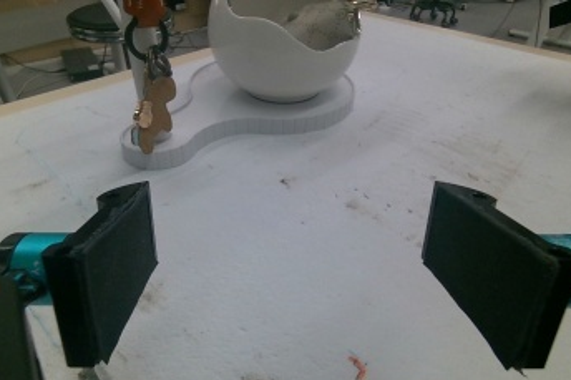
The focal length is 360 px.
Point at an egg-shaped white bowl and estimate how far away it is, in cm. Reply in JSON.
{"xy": [283, 67], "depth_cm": 28.9}
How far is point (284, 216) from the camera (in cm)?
23.6
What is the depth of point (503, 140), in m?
0.322
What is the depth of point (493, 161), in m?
0.293
